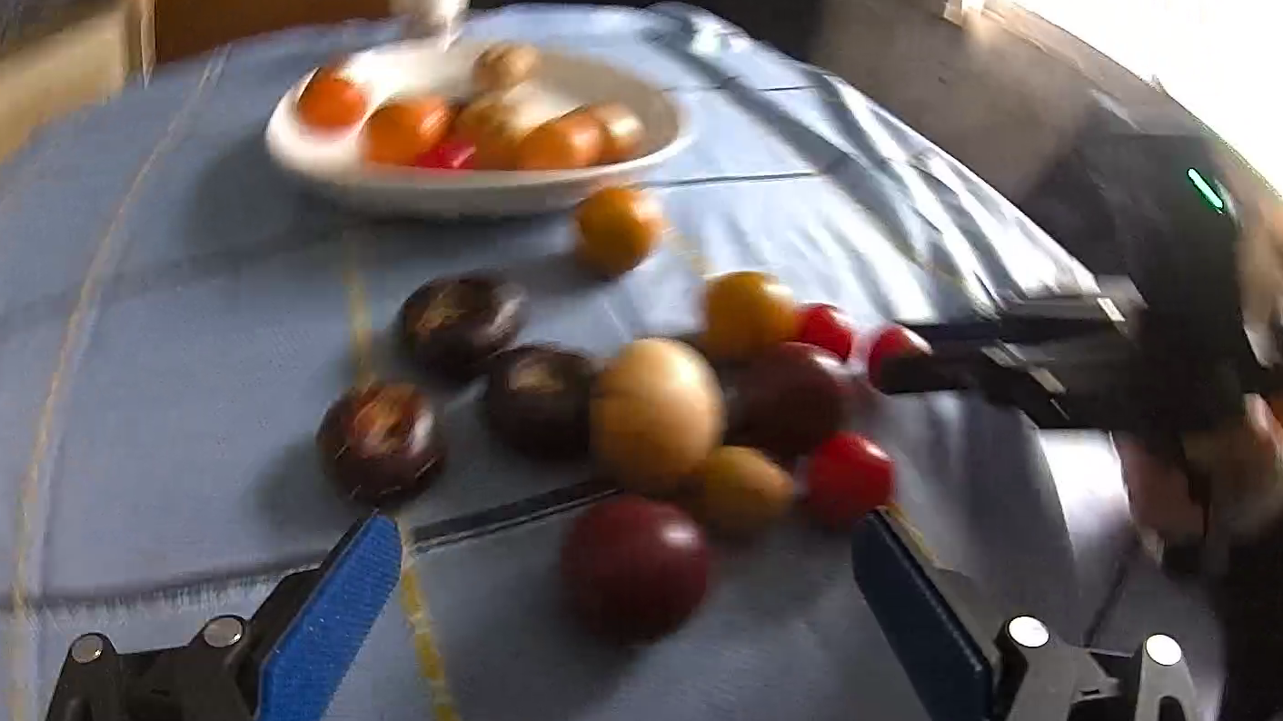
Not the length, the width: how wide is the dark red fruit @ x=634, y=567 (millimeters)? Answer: It's about 37 millimeters across.
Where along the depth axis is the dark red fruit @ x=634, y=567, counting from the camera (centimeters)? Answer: Depth: 12.5 centimeters.
